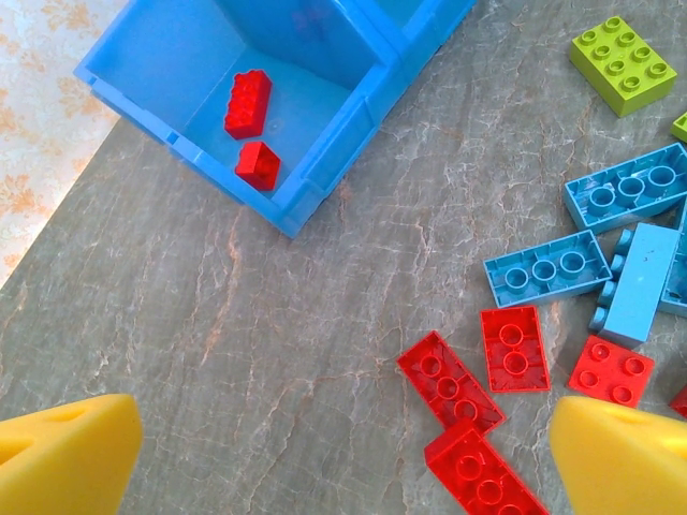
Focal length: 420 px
[INFO] larger camera distance the surface at (645, 167) or the surface at (300, 453): The surface at (300, 453)
[INFO] camera range to the surface at (389, 98): 0.321 meters
[INFO] the red bricks at (451, 380) camera range: 0.253 meters
[INFO] the surface at (571, 452) observed depth: 0.086 meters
[INFO] the surface at (660, 341) depth value: 0.234 meters
[INFO] range the red bricks at (451, 380) to the surface at (645, 167): 0.175 meters
[INFO] farthest of the surface at (102, 149) and the surface at (28, 398): The surface at (102, 149)
